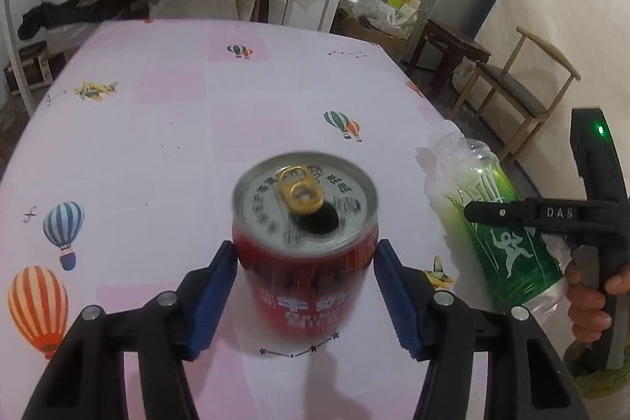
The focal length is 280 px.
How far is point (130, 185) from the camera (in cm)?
19.6
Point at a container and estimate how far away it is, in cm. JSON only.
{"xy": [303, 210], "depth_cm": 10.1}
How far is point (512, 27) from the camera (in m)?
1.185
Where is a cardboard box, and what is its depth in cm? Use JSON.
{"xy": [346, 25], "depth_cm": 145.2}
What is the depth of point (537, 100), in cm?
100.5
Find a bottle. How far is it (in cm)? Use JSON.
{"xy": [521, 271], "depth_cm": 15.6}
